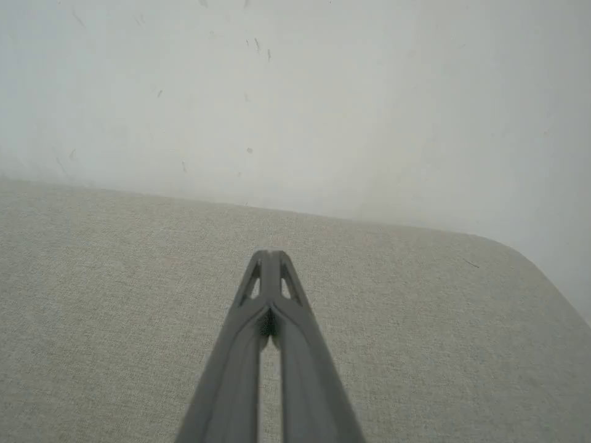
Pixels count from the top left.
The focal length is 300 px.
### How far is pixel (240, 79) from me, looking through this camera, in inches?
~18.6 inches

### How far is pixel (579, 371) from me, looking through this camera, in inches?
~11.2 inches

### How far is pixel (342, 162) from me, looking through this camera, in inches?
~21.4 inches

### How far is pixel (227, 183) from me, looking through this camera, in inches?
~22.9 inches

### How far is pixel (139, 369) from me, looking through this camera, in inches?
~8.5 inches

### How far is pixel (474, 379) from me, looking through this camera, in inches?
~10.0 inches

